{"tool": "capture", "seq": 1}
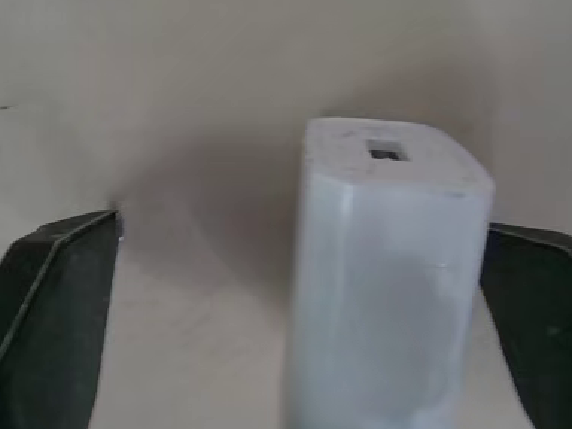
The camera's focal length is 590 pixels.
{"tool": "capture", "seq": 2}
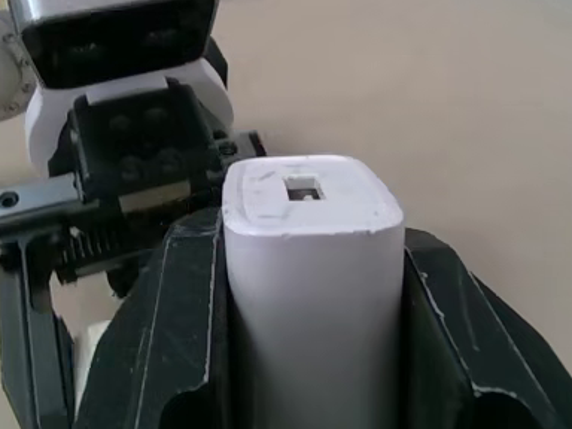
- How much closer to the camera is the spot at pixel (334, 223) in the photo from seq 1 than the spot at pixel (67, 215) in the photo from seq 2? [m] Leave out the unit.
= 0.068
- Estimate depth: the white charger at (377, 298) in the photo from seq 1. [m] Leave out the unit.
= 0.080
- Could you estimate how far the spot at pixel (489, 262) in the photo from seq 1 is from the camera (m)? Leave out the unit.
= 0.096
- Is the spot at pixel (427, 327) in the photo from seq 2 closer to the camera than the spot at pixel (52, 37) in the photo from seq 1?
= Yep
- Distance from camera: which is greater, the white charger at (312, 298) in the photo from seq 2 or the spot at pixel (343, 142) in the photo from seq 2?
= spot at pixel (343, 142) in the photo from seq 2
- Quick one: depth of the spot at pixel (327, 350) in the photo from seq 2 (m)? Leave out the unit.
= 0.071
